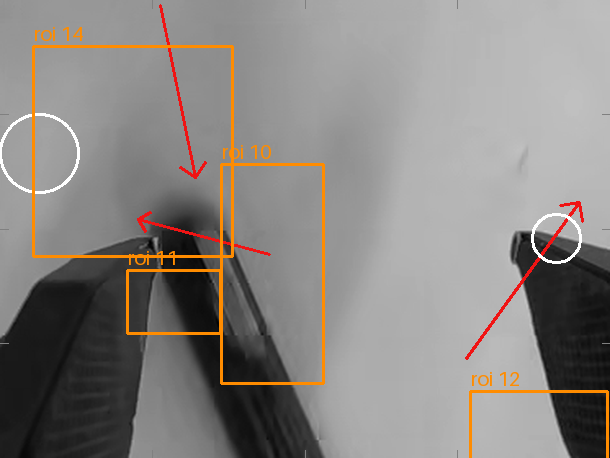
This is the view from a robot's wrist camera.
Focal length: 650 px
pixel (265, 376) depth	16.3 centimetres
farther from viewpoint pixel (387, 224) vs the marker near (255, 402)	pixel (387, 224)
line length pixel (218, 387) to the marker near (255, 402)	1.0 centimetres
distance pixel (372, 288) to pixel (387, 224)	2.3 centimetres
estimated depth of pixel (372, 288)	18.5 centimetres
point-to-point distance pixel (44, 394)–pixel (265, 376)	10.4 centimetres
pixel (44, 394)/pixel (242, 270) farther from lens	pixel (242, 270)
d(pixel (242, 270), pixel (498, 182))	10.0 centimetres
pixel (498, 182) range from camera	22.4 centimetres
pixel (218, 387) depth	16.1 centimetres
